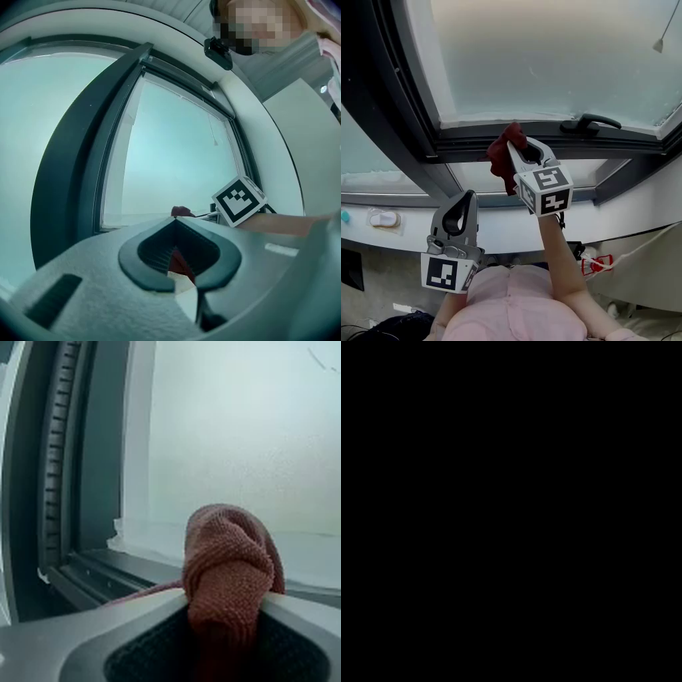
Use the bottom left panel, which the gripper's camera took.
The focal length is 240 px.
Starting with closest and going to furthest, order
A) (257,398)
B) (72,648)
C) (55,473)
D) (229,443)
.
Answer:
1. (72,648)
2. (257,398)
3. (229,443)
4. (55,473)

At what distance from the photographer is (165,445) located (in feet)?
0.76

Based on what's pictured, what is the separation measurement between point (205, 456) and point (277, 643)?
0.505 ft

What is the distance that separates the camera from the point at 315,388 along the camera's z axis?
0.410 ft

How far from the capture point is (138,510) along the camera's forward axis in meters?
0.26

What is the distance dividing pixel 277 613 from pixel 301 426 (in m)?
0.12

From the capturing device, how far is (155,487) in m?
0.24

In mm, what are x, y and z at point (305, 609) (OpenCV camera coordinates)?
(50, 39, 79)

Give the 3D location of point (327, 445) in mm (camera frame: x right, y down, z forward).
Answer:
(99, -41, 124)

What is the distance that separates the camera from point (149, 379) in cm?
24.7

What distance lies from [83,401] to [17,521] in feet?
0.49

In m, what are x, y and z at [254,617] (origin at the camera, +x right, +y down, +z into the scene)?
(0.029, 0.040, 0.081)

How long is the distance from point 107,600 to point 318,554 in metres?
0.15

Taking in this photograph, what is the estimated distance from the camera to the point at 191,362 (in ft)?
0.67

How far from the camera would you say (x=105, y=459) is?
0.27 metres

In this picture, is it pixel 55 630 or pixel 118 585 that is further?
pixel 118 585

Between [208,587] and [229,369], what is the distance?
17.4cm

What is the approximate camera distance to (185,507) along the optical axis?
0.21 m

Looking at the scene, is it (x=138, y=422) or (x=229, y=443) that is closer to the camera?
(x=229, y=443)

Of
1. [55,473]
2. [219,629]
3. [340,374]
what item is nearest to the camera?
[219,629]

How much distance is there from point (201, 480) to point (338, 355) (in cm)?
14.5

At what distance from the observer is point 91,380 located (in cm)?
24.2

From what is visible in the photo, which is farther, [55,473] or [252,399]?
[55,473]
